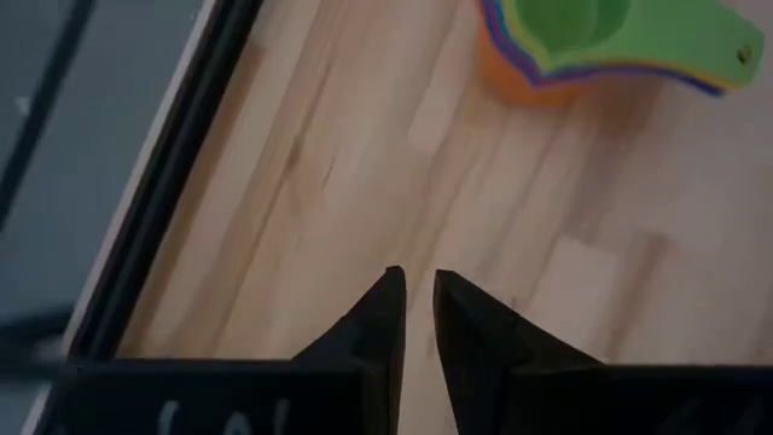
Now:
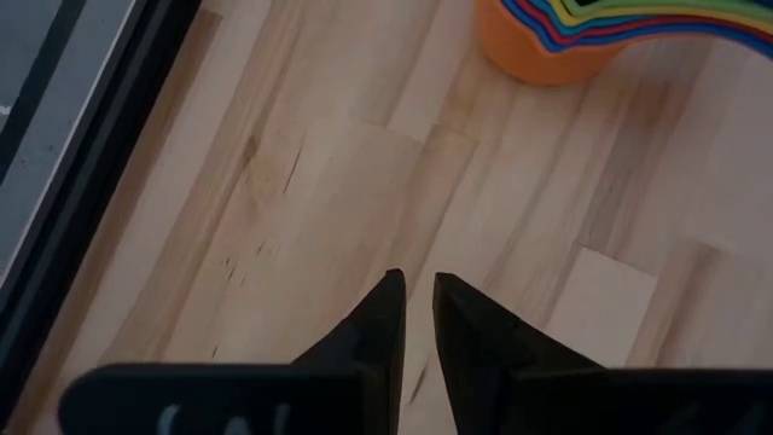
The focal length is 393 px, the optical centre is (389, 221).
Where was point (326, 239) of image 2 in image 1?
[356, 232]
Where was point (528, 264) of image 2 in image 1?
[518, 251]
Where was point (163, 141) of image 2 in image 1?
[220, 153]
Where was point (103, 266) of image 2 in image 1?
[173, 255]
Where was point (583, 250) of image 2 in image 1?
[563, 240]
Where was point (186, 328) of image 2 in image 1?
[243, 304]
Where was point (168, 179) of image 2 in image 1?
[225, 184]
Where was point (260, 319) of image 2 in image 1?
[303, 297]
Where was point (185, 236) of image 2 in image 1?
[240, 230]
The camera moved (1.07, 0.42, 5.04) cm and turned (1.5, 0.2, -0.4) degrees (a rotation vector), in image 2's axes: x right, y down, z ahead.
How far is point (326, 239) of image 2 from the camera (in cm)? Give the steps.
Same point in image 1: (356, 232)
Lens distortion: small
With the camera's turn undone = (356, 232) rotated by (-1.5, -0.2, 0.4) degrees = (354, 242)
Shift in x = 354 − 326 = 28 px
Pixels from centre = 354 − 389 = -35 px
Depth = (focal length × move right − pixels from centre × move ahead) ÷ shift = (393 × 1.07 − (-35) × 5.04) ÷ 28 = (420.51 − (-176.4)) ÷ 28 = 596.91 ÷ 28 = 21.3 cm
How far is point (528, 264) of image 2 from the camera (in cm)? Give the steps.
Same point in image 1: (518, 251)
Lens distortion: small
With the camera's turn undone = (518, 251) rotated by (-1.5, -0.2, 0.4) degrees = (517, 262)
Shift in x = 517 − 528 = -11 px
Pixels from centre = 517 − 389 = 128 px
Depth = (focal length × move right − pixels from centre × move ahead) ÷ shift = (393 × 1.07 − 128 × 5.04) ÷ (-11) = (420.51 − 645.12) ÷ (-11) = -224.61 ÷ (-11) = 20.4 cm
